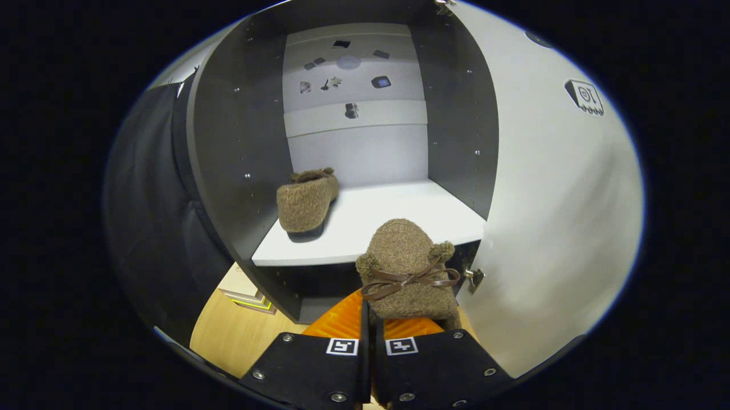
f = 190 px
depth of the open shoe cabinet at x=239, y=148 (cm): 19.2
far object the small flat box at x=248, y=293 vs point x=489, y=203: small flat box at x=248, y=293
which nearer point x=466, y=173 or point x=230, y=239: point x=230, y=239
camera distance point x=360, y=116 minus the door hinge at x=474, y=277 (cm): 13.5
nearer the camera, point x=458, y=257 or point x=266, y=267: point x=266, y=267
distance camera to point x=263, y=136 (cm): 25.8
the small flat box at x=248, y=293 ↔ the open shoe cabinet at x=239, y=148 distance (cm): 37.3
